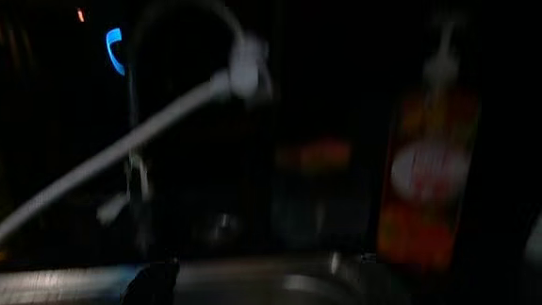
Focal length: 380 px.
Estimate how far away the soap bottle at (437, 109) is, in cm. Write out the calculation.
True size: about 27.1 cm
Edge pixels: (407, 263), (455, 19)
Size in pixels = sqrt((455 - 407)^2 + (263 - 19)^2) = 249 px
Distance = focal length * true size / size in pixels = 380 * 27.1 / 249 = 41.4 cm
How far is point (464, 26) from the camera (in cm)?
40.3
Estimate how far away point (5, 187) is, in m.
0.484
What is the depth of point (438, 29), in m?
0.412
